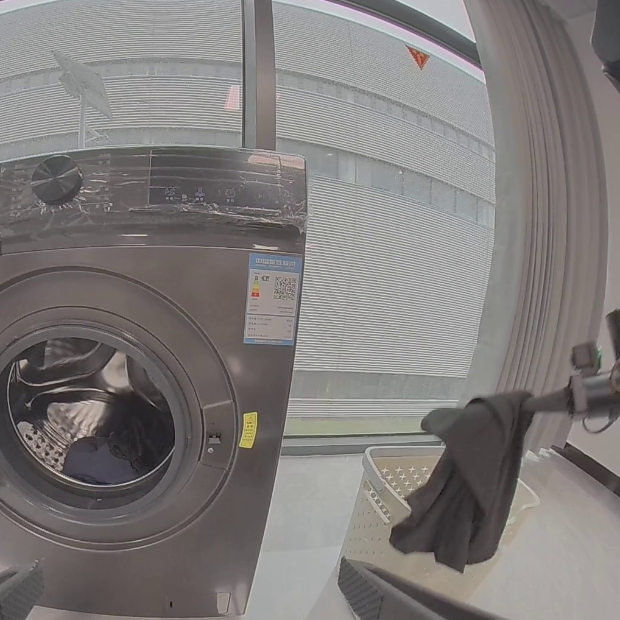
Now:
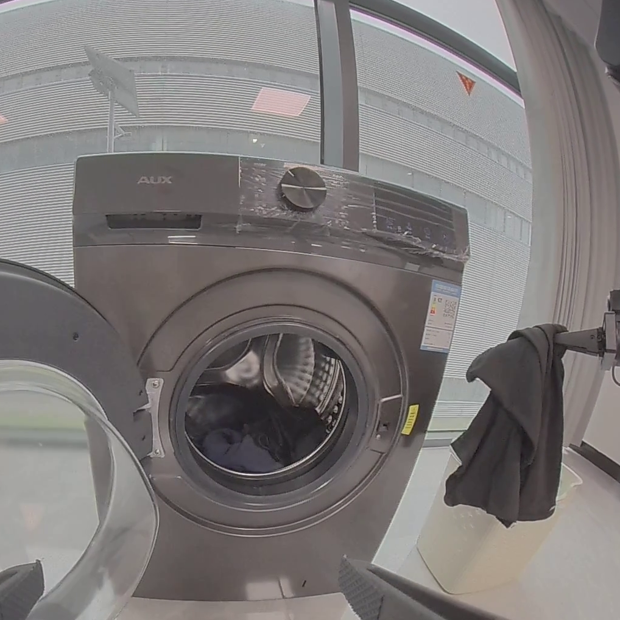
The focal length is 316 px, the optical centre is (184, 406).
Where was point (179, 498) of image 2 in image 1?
[19, 507]
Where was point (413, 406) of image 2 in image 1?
[250, 414]
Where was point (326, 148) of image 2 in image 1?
[246, 137]
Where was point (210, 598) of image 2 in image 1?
[79, 608]
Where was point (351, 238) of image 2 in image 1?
[120, 221]
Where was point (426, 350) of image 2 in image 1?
[253, 344]
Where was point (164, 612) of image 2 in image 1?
[36, 617]
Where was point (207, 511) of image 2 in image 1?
[41, 520]
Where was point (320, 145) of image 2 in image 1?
[238, 132]
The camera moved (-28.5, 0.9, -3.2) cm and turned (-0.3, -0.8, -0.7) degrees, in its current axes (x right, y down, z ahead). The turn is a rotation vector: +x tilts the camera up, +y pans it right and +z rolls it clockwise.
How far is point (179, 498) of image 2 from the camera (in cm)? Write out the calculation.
Match in image 1: (19, 507)
Lens distortion: too large to triangulate
Depth by eye ≈ 53.5 cm
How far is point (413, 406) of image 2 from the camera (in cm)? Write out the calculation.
Match in image 1: (250, 414)
Lens distortion: too large to triangulate
Depth by eye ≈ 45.6 cm
